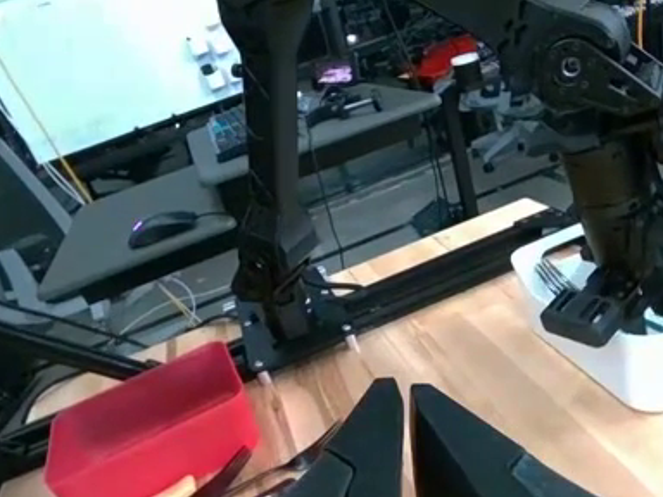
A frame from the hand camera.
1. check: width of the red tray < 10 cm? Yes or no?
no
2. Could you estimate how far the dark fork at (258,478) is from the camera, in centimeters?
50 cm
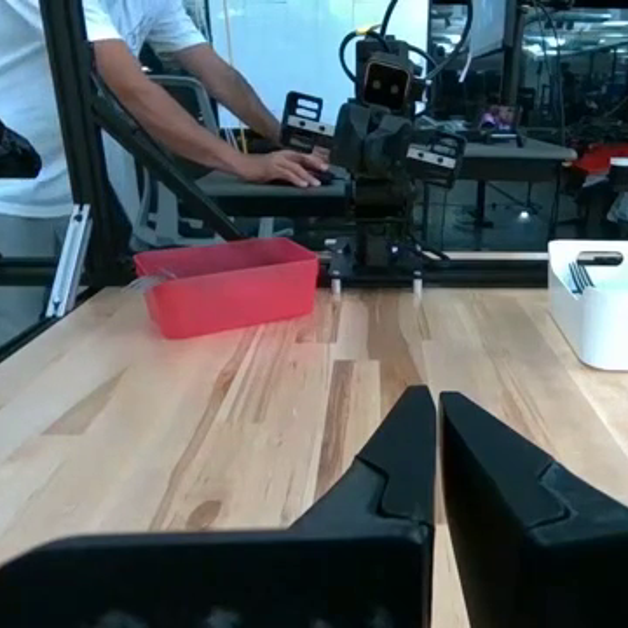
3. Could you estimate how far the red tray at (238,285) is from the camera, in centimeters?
60 cm
